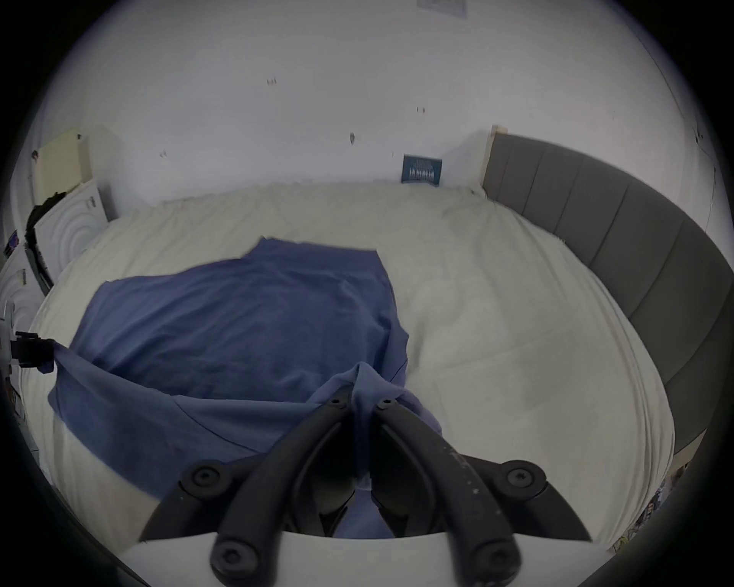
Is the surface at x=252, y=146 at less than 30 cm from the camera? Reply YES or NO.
NO

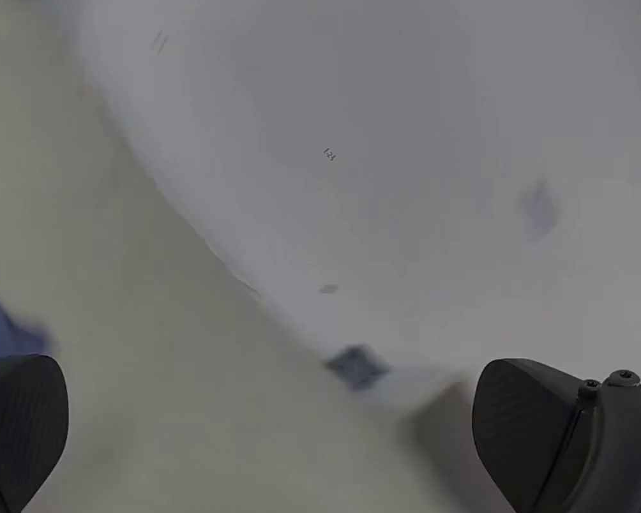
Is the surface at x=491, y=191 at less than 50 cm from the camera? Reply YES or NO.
NO

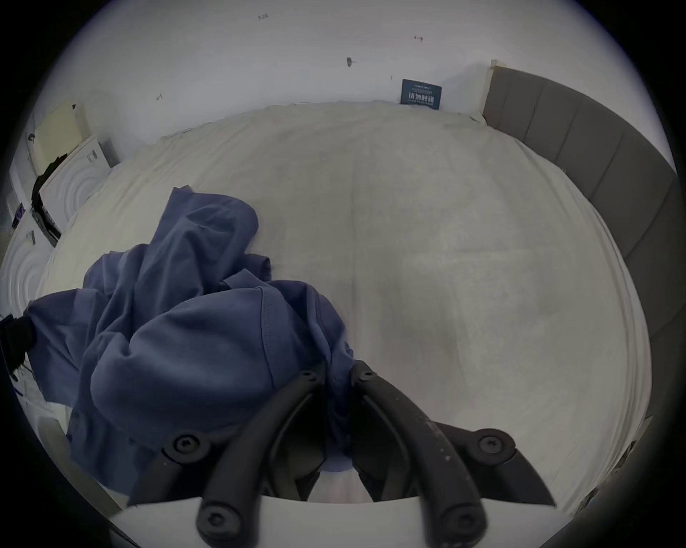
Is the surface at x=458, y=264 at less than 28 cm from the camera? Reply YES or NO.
YES

